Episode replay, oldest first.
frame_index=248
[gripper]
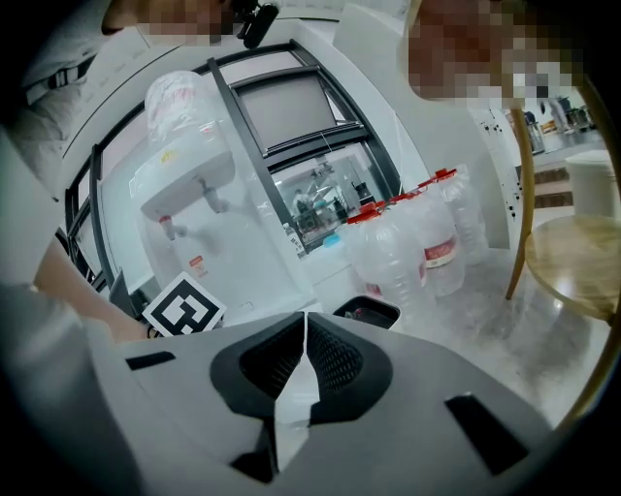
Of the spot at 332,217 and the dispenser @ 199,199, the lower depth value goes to the dispenser @ 199,199.
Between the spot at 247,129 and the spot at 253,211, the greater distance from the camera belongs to the spot at 247,129.
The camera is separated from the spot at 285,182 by 41 inches.
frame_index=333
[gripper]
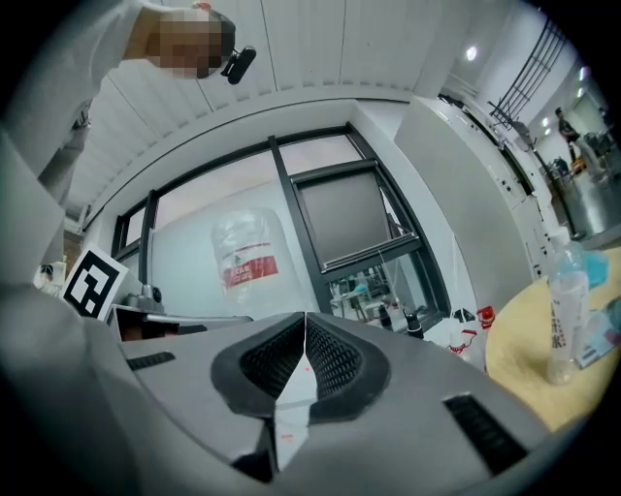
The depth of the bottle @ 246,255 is 16 inches.
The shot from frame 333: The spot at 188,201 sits 52 inches from the camera.
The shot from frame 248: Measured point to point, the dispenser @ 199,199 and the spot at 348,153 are 50 inches apart.
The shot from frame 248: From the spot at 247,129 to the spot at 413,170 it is 46 inches.
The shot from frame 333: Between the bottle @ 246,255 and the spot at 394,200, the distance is 51 inches.
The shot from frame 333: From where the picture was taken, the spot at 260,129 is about 50 inches away.
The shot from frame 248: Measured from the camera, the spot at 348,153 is 45 inches away.
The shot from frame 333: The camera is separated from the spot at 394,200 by 47 inches.
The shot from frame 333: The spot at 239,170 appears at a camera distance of 55 inches.
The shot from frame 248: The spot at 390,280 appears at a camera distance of 18 inches.
